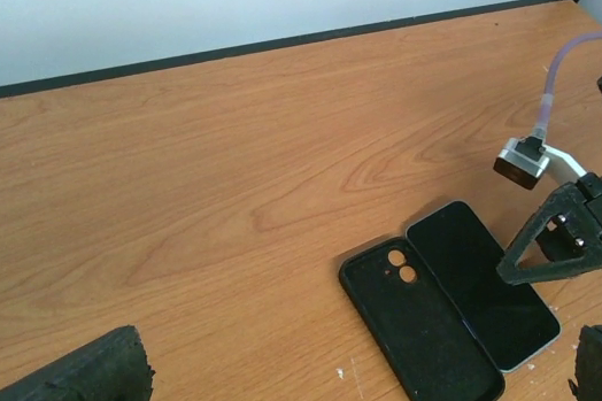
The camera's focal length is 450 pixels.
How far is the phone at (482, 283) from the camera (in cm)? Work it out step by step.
True size ≈ 14.8 cm
Edges: (431, 214), (535, 353)
Size in pixels = √((535 - 431)² + (353 - 214)²) = 174 px
Distance = focal length · true size / size in pixels = 450 · 14.8 / 174 = 38.3 cm
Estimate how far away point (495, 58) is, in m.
0.62
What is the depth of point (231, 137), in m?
0.43
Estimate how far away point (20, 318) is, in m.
0.30
